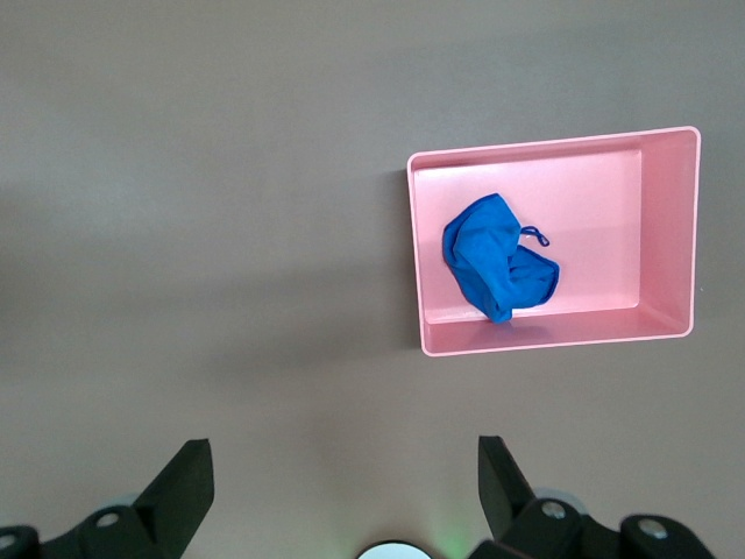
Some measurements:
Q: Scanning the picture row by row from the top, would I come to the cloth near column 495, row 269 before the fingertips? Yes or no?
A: yes
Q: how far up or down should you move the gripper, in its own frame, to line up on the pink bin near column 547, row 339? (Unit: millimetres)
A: 57 millimetres down
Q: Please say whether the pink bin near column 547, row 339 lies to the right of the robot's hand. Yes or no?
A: yes
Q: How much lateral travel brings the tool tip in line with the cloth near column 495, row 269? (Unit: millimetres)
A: 162 millimetres right
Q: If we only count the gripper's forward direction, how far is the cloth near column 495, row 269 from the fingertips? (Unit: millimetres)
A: 393 millimetres
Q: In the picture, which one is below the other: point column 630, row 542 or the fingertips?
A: point column 630, row 542
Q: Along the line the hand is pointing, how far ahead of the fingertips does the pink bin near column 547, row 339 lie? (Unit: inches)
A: 15.1 inches
